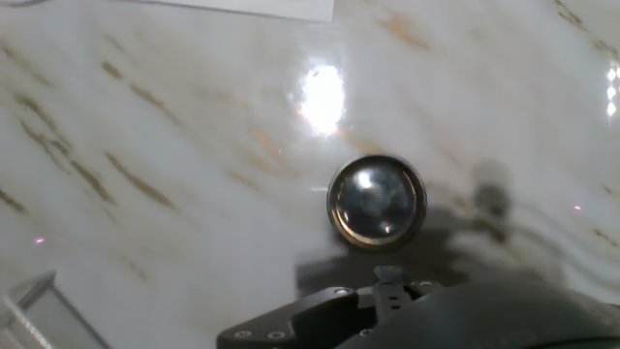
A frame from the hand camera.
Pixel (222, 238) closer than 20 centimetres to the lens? No
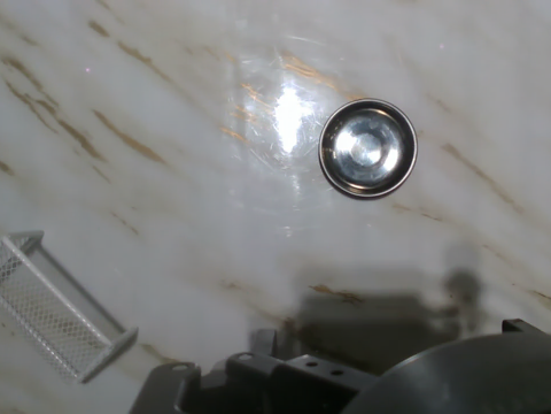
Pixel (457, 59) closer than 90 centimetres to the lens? Yes
